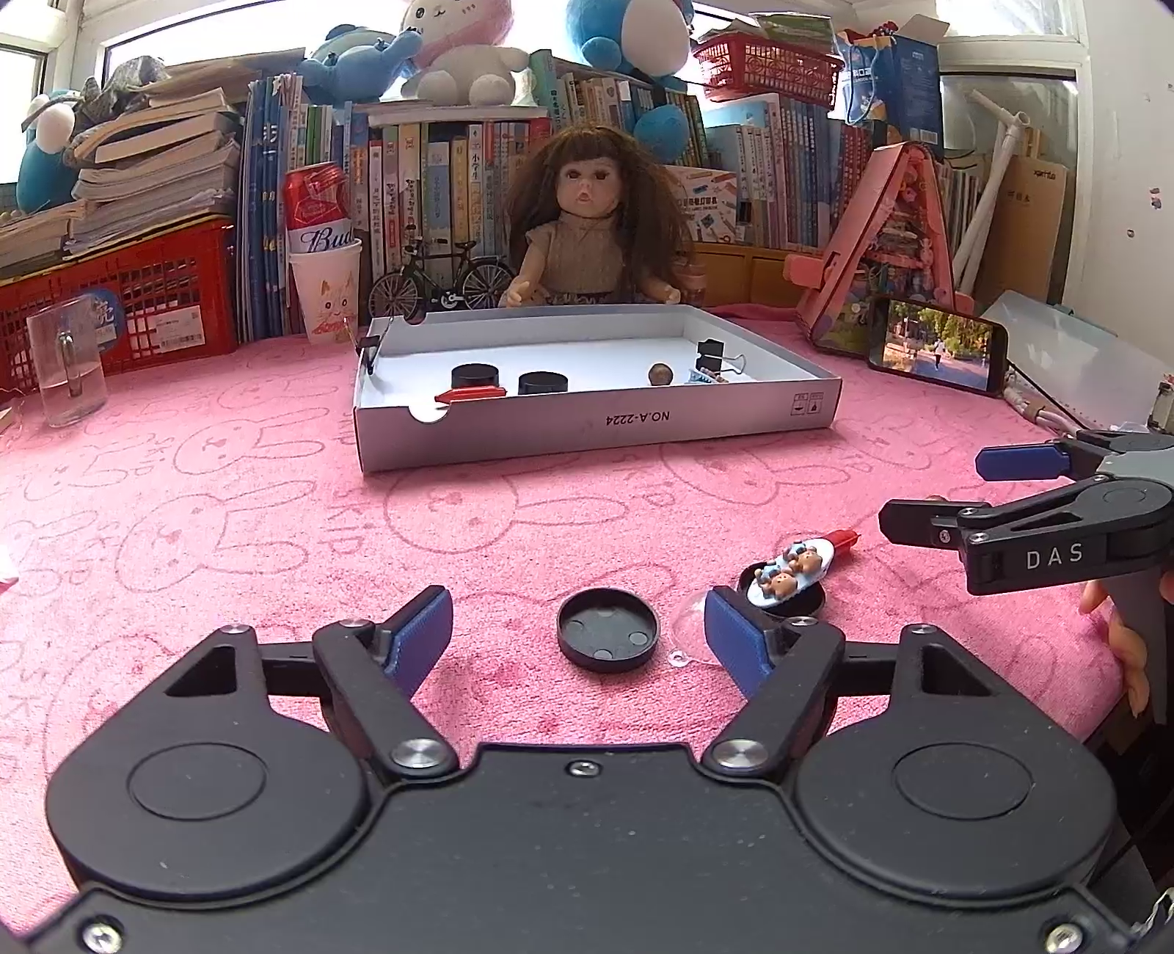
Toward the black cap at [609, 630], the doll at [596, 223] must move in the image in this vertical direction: down.
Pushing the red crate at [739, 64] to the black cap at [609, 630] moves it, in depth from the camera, closer
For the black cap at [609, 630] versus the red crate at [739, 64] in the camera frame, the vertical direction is down.
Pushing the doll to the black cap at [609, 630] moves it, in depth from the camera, closer
